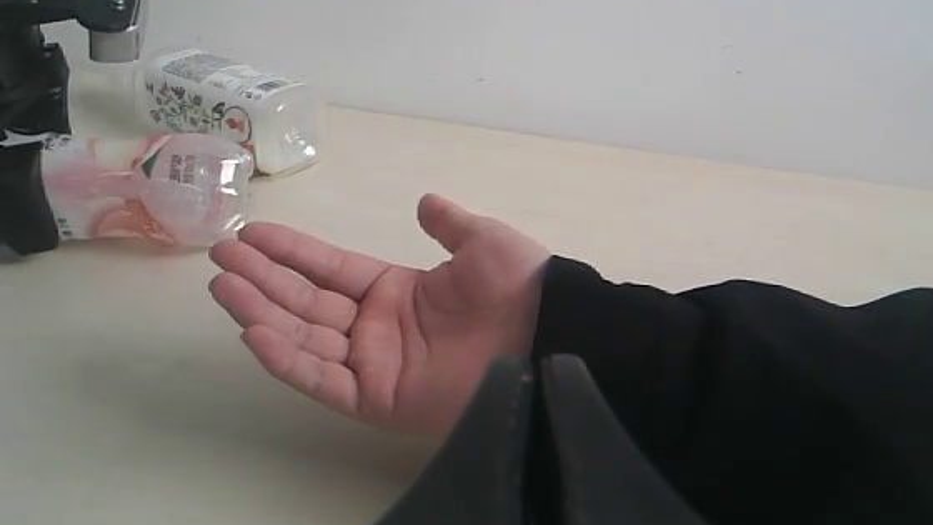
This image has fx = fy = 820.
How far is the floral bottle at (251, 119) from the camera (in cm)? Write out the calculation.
Physical size ≈ 13.7 cm
Edge pixels: (140, 83), (321, 142)
Apparent size = √((321 - 140)² + (142 - 83)²) = 190 px
Depth = focal length × physical size / apparent size = 820 × 13.7 / 190 = 59.1 cm
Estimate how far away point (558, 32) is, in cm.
67.2
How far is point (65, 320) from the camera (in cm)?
43.2
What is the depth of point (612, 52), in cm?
67.4
